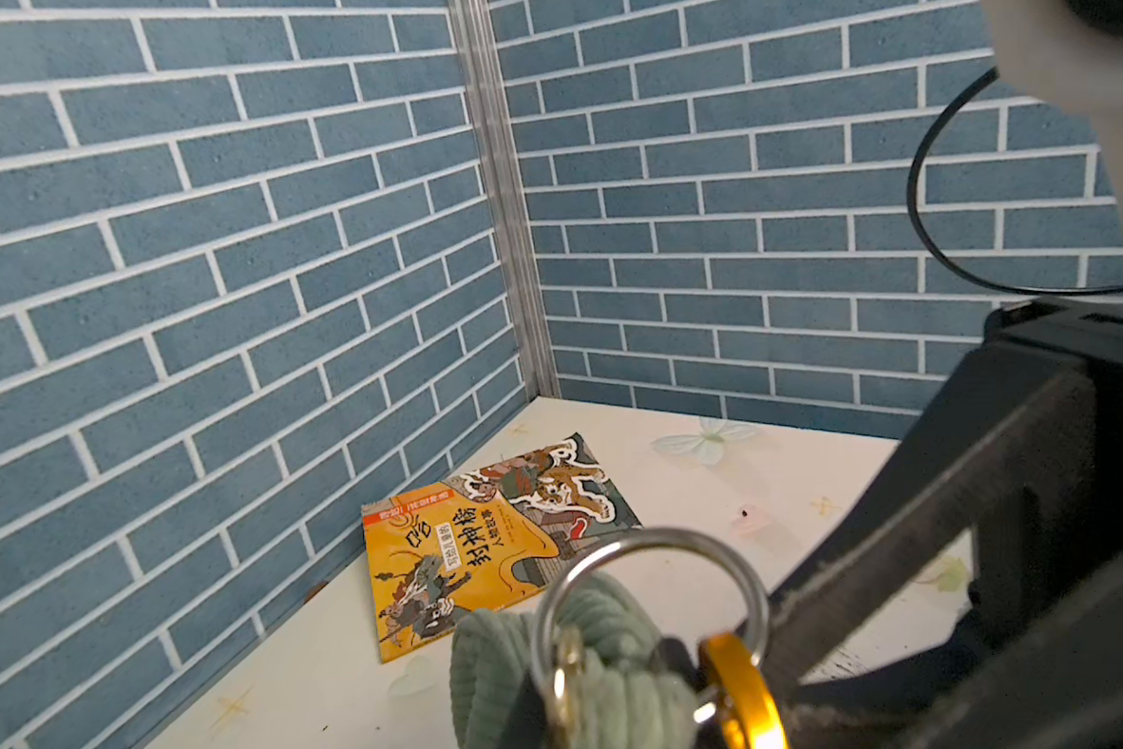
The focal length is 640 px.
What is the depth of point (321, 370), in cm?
60.5
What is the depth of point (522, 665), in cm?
11.6
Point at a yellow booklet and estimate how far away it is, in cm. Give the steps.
Pixel: (469, 542)
Endpoints: (372, 585), (608, 478)
Apparent size = √((608 - 372)² + (585 - 478)²) = 259 px
Actual size ≈ 22.4 cm
Depth = focal length × actual size / apparent size = 640 × 22.4 / 259 = 55.4 cm
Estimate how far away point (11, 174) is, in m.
0.406
